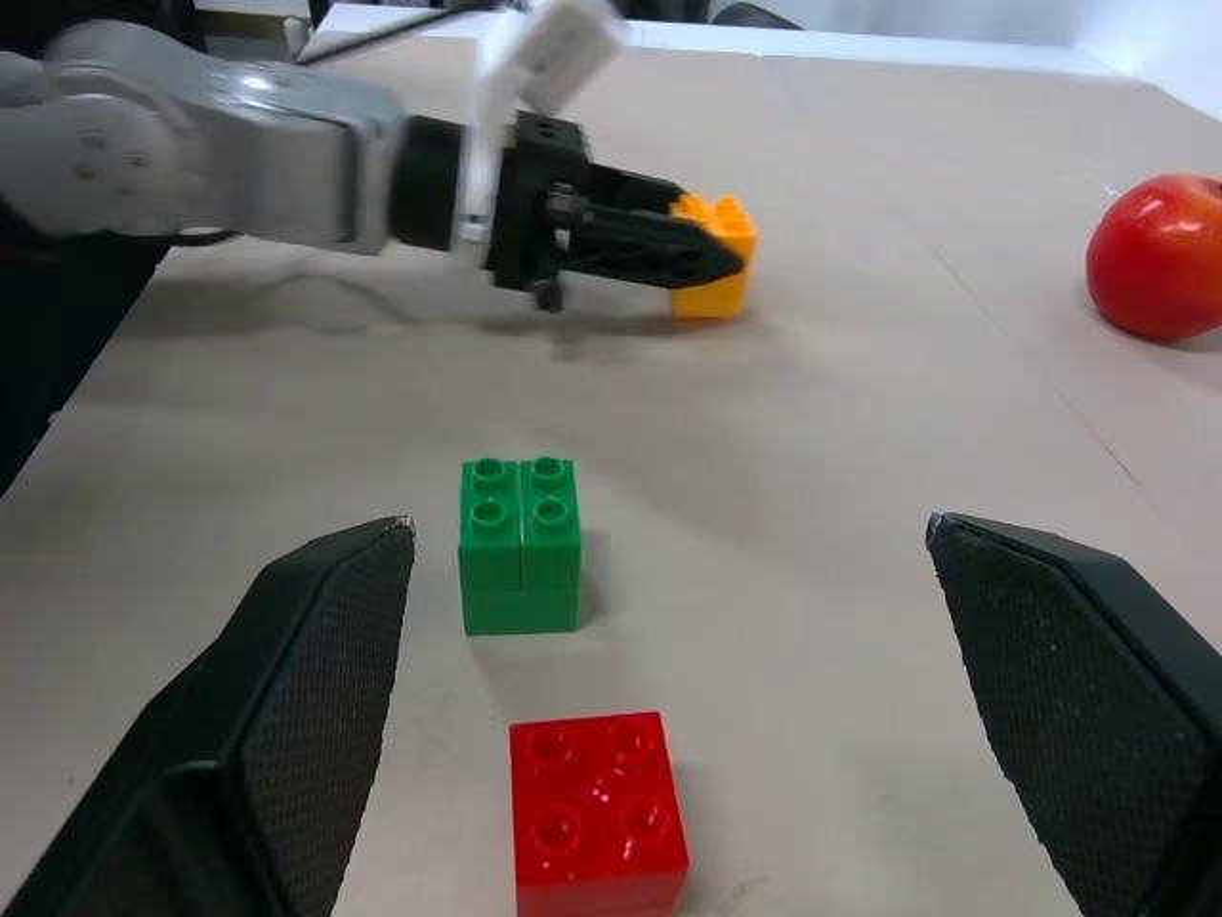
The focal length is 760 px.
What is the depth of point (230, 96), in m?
0.259
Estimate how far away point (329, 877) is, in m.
0.071
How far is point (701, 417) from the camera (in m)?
0.299
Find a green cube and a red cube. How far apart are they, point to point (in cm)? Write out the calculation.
Green cube: at (510, 543), depth ≈ 19.8 cm
Red cube: at (594, 809), depth ≈ 15.4 cm
Gap across the image ≈ 5.4 cm
Depth gap = 19.8 - 15.4 = 4.4 cm
Straight-line distance = sqrt(gap across the image^2 + depth gap^2) = sqrt(5.4^2 + 4.4^2) = 7.0 cm
